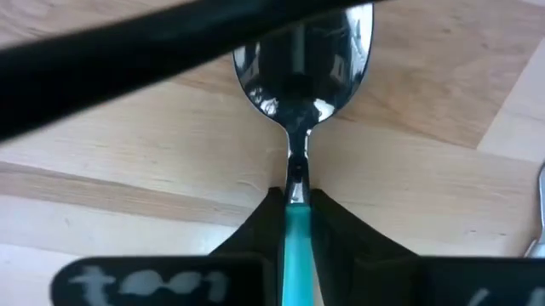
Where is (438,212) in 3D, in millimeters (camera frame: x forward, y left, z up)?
(105, -63, -22)

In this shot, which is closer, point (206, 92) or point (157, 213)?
point (206, 92)

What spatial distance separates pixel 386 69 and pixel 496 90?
3.7cm

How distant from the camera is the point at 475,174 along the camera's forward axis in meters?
0.098

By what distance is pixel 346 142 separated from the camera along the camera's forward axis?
93 millimetres

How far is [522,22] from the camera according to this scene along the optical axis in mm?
78

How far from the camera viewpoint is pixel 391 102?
8.7cm

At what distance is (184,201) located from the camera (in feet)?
0.344

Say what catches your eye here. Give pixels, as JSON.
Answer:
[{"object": "teal-handled spoon", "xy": [300, 101]}]

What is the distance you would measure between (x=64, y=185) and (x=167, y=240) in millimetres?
44

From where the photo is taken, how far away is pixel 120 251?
11.8 cm

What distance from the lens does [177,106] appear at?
89 millimetres

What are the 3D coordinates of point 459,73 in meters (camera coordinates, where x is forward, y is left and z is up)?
(0.083, -0.056, 0.025)

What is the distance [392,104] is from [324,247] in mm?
50

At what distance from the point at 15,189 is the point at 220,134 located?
83 mm

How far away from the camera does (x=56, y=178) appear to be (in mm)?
101

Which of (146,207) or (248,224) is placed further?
(146,207)
